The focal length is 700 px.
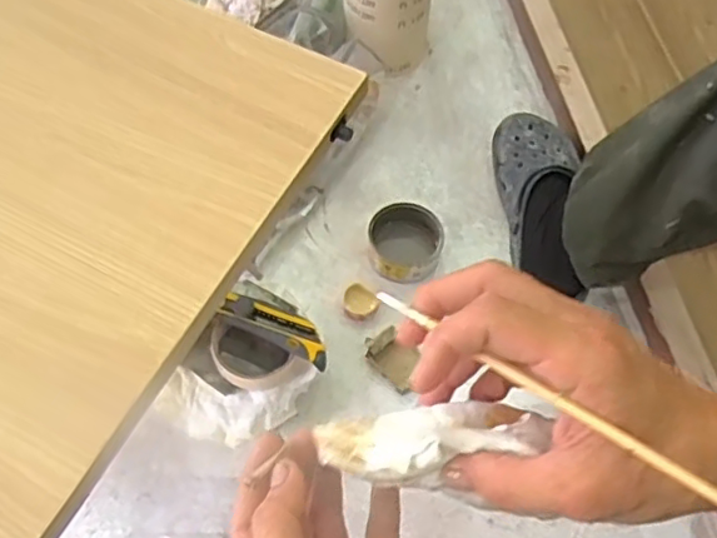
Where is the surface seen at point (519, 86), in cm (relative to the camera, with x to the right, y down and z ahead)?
(22.1, -24.9, 96.4)

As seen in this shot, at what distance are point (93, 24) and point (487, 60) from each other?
0.636 metres

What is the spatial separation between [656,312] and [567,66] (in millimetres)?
355

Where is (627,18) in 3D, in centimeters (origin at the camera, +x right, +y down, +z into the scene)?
(60.1, -56.0, 157.5)

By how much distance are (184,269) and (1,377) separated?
0.364 feet

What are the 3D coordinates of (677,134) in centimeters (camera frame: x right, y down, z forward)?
(26.5, -11.2, 58.4)

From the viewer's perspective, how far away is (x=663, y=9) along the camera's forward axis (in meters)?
1.587

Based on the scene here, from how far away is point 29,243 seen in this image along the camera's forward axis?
41.7 centimetres

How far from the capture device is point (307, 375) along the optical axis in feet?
2.286

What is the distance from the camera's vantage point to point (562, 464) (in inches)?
10.87

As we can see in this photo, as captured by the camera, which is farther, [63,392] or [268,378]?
[268,378]

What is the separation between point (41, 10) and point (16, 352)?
26.8 centimetres

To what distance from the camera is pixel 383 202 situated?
0.871 metres

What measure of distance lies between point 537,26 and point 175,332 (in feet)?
2.482

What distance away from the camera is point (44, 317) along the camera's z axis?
0.392 m

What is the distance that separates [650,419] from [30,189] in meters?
0.370

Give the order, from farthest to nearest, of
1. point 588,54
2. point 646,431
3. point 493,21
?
point 588,54, point 493,21, point 646,431

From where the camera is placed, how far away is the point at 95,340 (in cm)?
38.4

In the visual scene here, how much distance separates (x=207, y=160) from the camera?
17.64 inches

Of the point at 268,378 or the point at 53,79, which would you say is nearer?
the point at 53,79

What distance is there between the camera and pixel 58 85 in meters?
0.475

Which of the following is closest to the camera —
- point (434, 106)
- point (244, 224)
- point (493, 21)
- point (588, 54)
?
point (244, 224)

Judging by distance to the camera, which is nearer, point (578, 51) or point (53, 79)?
point (53, 79)
